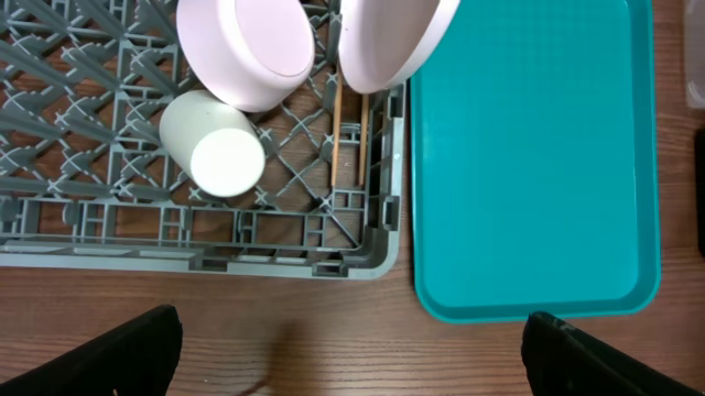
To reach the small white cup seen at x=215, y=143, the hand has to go left.
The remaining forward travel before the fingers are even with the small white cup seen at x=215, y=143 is 7.0 in.
